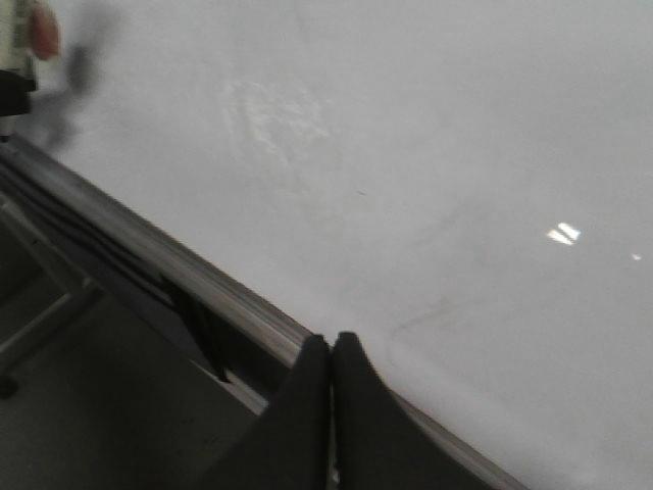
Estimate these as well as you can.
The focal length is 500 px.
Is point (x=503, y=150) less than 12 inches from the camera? Yes
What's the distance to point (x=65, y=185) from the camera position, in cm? About 30.3 centimeters from the camera.
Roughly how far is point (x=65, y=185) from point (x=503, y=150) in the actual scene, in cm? My estimate is 25.2 centimeters.
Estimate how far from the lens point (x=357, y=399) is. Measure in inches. Estimated at 3.2 inches.
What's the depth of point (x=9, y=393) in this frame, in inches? About 44.0 inches from the camera.
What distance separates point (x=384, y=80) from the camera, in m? Somewhere near 0.202 meters.
